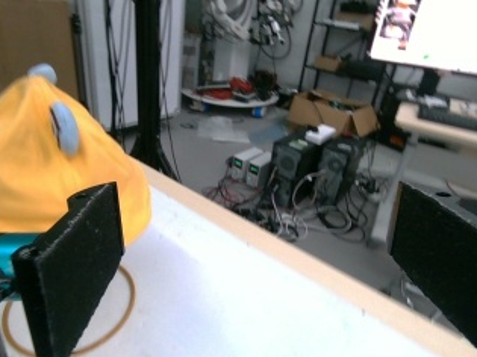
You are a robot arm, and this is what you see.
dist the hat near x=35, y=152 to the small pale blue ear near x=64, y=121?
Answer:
~0.041 m.
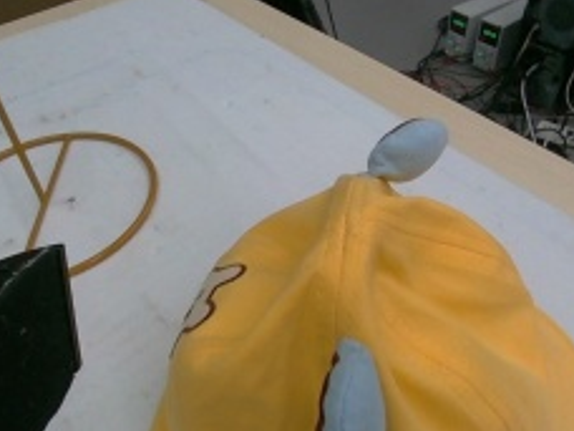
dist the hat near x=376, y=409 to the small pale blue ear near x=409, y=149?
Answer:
~0.100 m.
